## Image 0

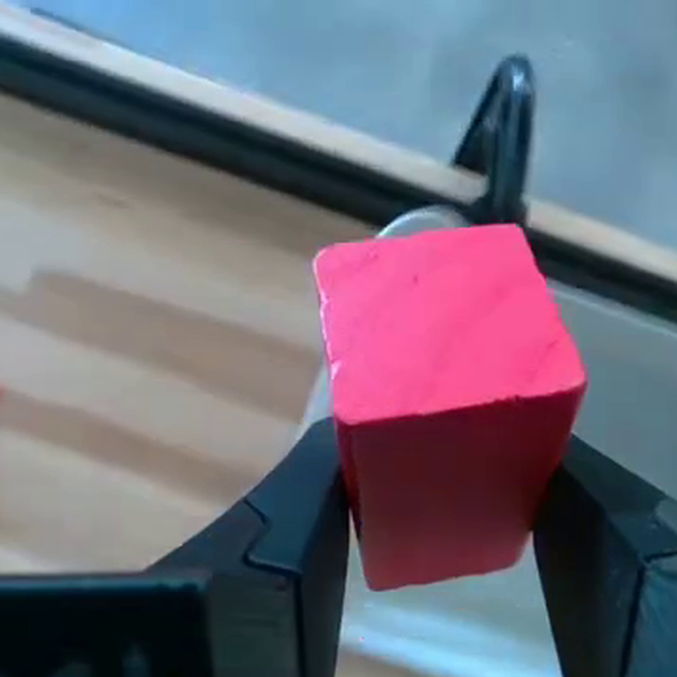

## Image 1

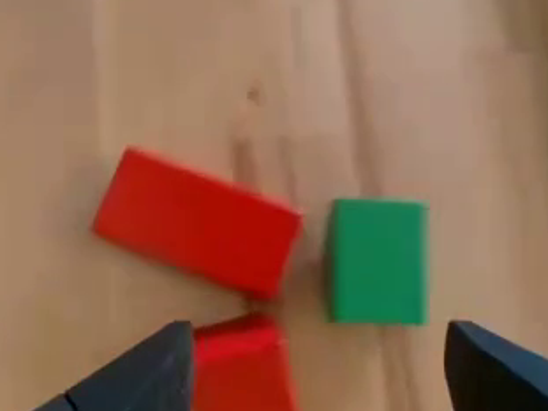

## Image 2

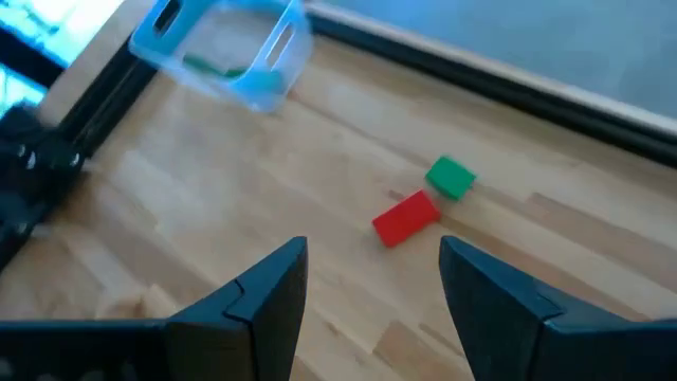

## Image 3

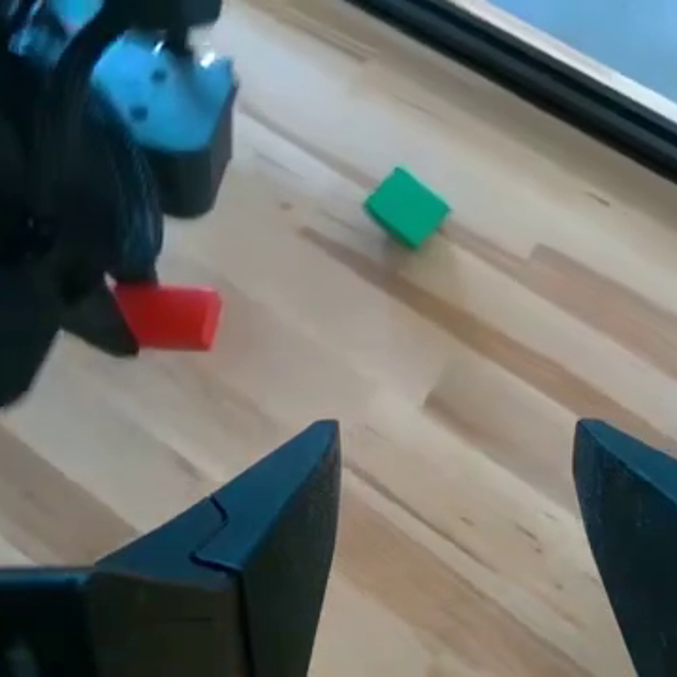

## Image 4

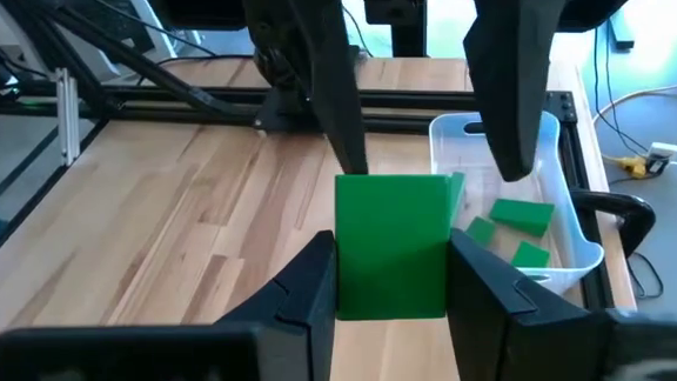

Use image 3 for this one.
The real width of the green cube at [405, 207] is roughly 0.041m.
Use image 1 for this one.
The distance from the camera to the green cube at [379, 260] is 0.175m.
